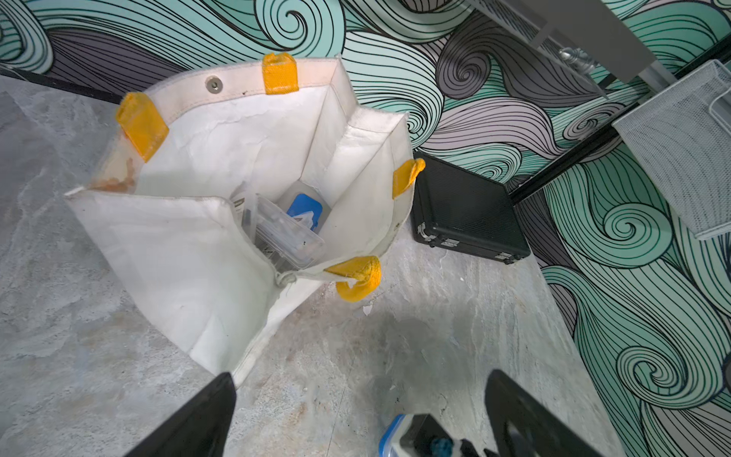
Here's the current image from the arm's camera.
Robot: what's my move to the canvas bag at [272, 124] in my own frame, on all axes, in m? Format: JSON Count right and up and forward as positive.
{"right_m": -0.107, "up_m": 0.058, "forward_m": 0.273}
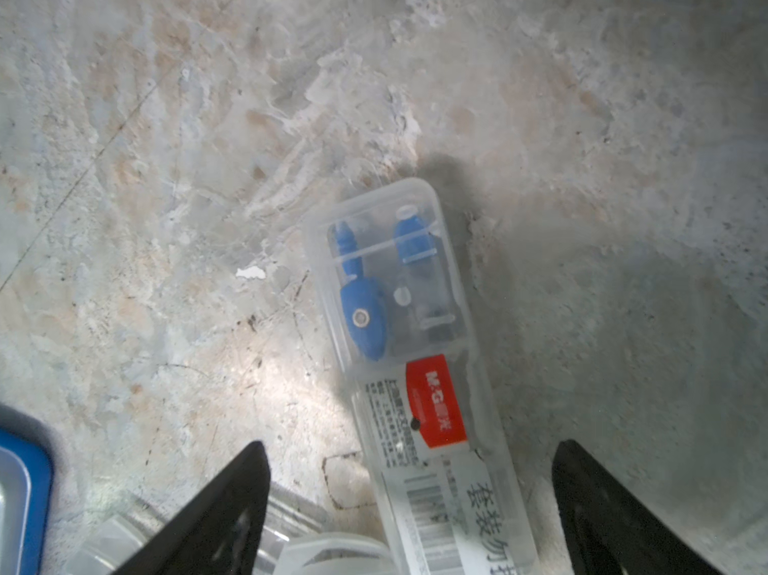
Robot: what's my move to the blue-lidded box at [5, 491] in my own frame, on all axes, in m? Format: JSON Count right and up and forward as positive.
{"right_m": -0.151, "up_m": -0.040, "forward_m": 0.017}
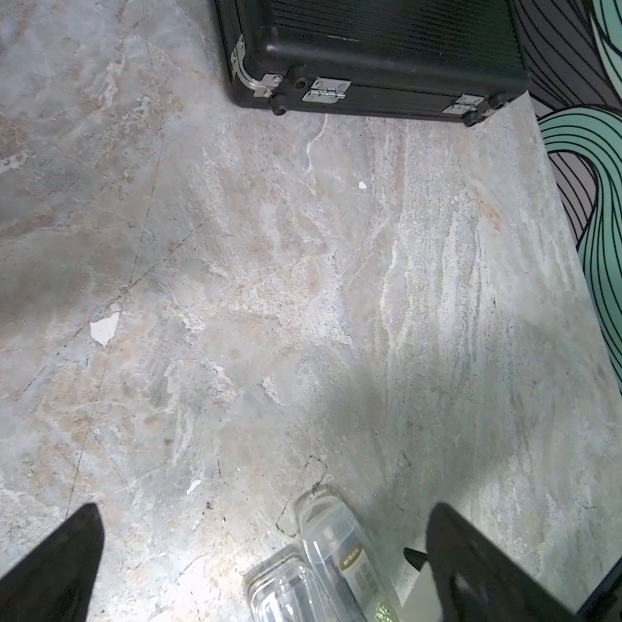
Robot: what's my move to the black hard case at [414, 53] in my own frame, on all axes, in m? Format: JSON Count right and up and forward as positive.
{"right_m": 0.120, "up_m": 0.139, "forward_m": 0.275}
